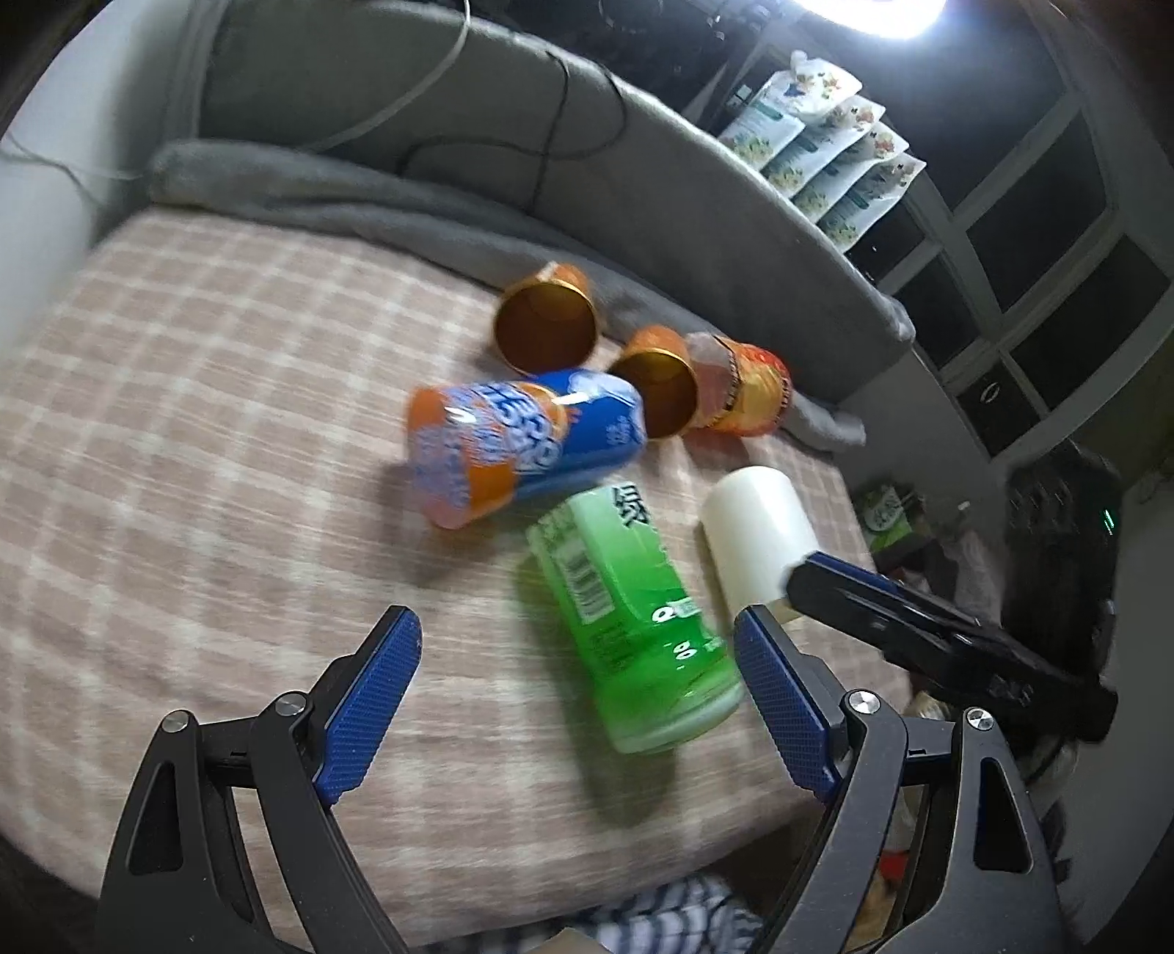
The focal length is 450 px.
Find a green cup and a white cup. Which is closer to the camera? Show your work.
Green cup: pixel (631, 617), depth ≈ 18.0 cm
White cup: pixel (760, 536), depth ≈ 26.0 cm
Depths: 18.0 < 26.0
Closer to the camera: green cup
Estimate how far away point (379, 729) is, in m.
0.081
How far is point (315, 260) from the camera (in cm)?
25.5
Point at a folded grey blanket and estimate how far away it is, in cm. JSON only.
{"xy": [351, 199], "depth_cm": 26.6}
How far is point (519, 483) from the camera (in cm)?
20.0
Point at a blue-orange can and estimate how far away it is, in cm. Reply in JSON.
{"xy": [514, 448], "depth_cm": 19.1}
